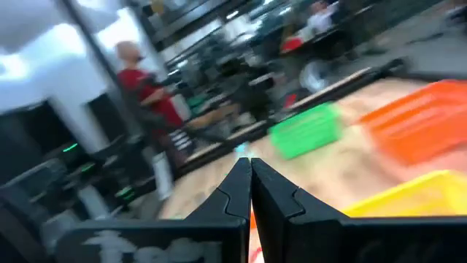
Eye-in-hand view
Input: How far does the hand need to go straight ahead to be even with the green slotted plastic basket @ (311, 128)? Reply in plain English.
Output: About 38.0 centimeters, forward only.
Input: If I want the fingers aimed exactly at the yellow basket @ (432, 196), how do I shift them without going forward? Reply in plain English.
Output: Approximately 19.4 centimeters right and 9.0 centimeters down.
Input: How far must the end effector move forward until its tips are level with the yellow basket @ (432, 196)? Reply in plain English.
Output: The yellow basket @ (432, 196): 10.6 centimeters.
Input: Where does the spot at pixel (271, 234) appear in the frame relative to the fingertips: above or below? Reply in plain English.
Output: The spot at pixel (271, 234) appears below the fingertips in the frame.
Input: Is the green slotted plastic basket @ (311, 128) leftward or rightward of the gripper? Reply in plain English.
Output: Looks like right.
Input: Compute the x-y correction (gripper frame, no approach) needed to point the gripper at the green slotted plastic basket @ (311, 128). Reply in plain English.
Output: It's 15.9 centimeters right and 11.7 centimeters down.
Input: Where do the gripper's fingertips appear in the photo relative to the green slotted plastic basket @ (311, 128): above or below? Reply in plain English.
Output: The gripper's fingertips appear below the green slotted plastic basket @ (311, 128) in the photo.
